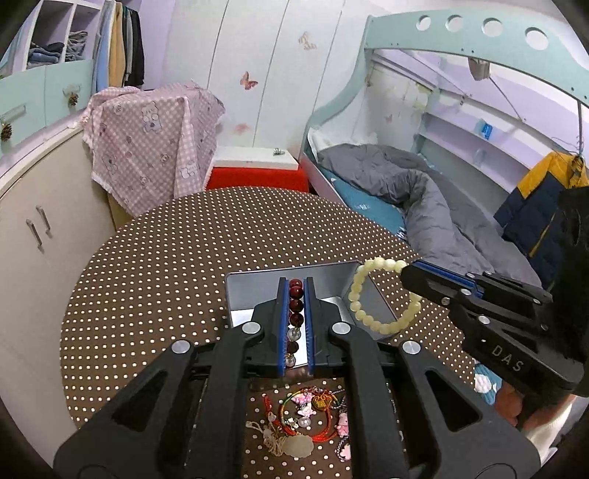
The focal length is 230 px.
What depth would a depth sensor at the camera report for the open silver metal box @ [257, 284] (centimetres)? Digits only.
=> 21.1
Camera-to-bed @ [423, 206] range (centimetres)? Digits only.
=> 87.3
What depth would a depth sensor at the camera report for the round brown polka-dot table @ [165, 258] (centimetres)? Digits only.
=> 26.0
